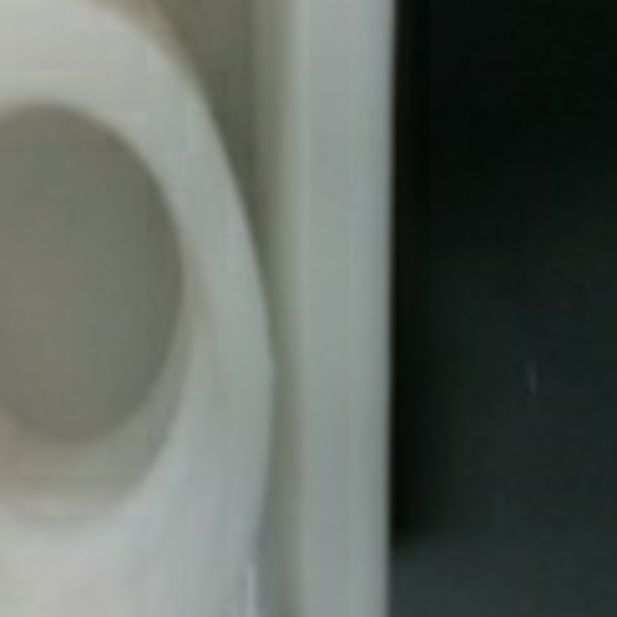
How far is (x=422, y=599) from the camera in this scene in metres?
0.100

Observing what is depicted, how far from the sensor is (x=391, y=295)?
92mm

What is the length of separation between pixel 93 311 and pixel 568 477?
59mm

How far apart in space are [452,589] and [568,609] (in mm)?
16

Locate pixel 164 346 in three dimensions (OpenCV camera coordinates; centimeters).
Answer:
(-1.5, 0.2, 8.5)

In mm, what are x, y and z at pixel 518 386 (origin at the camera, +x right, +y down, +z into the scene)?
(25, 5, 98)

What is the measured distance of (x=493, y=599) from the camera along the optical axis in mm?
102

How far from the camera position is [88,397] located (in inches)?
3.31

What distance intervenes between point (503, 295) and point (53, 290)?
51mm

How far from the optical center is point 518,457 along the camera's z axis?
0.099 m

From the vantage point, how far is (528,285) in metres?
0.095

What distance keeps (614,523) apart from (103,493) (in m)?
0.065

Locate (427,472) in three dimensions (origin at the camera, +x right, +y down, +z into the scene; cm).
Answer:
(1.4, 1.1, 9.7)

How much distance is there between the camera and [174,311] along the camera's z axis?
0.085 meters

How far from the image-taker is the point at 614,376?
3.95 inches

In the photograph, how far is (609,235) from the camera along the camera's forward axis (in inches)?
3.80

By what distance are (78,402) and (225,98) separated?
0.086ft
